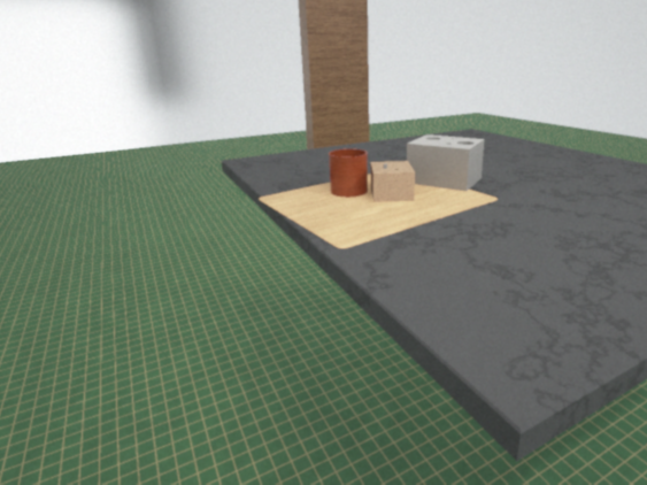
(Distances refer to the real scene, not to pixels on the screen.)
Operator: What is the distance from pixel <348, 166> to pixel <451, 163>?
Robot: 19.3cm.
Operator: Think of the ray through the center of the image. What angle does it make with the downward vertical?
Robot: 66°.
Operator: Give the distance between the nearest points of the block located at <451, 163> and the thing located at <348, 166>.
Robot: 8.8cm.
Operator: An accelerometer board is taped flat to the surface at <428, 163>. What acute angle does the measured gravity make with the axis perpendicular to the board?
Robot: 90°.
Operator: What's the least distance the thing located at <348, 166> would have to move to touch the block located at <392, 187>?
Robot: 0.7cm.
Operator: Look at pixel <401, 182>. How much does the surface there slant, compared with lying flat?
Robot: 90°.
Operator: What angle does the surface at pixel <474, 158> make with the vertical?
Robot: 0°.
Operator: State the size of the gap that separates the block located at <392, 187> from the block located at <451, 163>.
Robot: 2.7cm.
